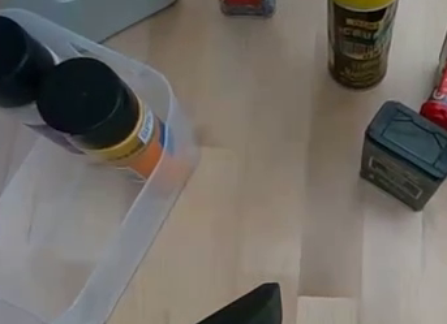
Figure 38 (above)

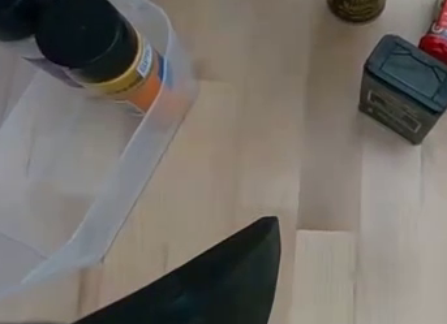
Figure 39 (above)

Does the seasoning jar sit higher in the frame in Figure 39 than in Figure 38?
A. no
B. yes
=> B.
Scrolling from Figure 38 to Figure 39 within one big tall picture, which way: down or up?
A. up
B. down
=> B.
